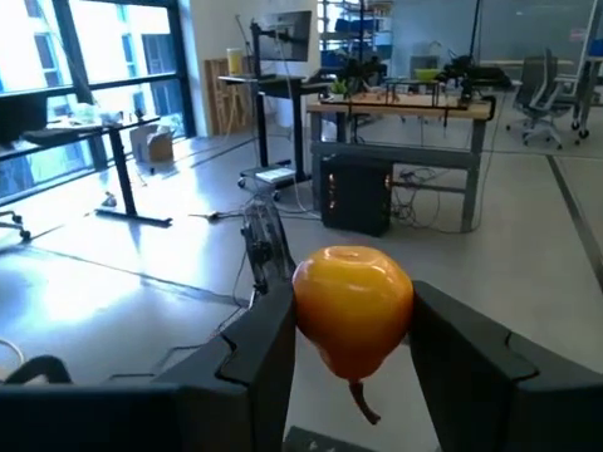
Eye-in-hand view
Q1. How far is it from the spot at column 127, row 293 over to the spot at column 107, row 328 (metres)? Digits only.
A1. 0.31

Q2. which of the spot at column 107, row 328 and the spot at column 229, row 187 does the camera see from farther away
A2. spot at column 229, row 187

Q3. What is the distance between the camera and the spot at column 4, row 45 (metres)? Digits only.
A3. 3.56

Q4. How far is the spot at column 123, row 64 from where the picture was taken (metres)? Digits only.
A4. 4.75

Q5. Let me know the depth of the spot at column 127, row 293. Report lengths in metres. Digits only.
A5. 2.35

